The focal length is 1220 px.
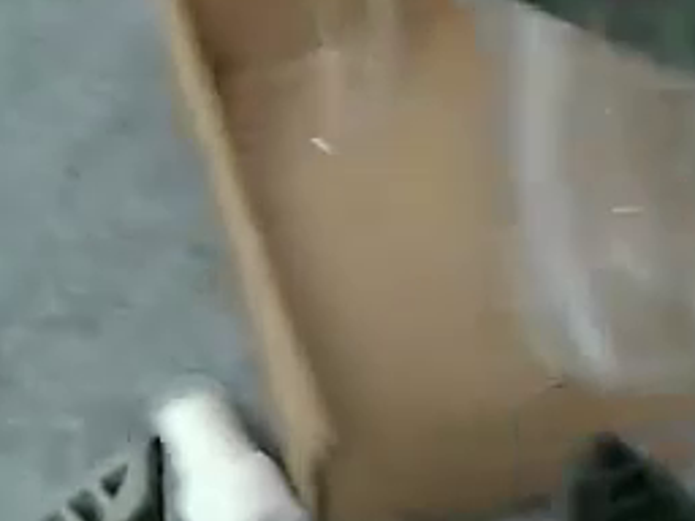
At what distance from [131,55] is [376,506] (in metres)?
0.18

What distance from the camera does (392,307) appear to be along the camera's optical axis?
0.30m

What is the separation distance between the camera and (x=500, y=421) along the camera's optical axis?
23.3cm

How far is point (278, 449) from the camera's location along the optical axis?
11.07 inches

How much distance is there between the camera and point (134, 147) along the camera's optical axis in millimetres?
342

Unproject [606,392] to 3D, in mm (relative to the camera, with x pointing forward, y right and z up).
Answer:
(237, 50, -25)

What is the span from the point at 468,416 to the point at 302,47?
12.1cm

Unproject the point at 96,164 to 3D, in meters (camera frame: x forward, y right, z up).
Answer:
(0.338, -0.070, 0.027)

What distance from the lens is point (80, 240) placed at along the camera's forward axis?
1.057 feet

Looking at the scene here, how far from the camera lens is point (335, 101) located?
0.34m

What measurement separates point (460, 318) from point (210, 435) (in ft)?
0.23

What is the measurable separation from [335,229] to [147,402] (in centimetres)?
6.8

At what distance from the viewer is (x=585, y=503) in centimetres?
12.0

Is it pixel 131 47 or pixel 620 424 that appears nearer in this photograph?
pixel 620 424

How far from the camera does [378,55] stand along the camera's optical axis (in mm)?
349

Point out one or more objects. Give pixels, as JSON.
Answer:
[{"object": "cardboard box", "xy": [438, 416]}]

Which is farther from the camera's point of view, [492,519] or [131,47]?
[131,47]
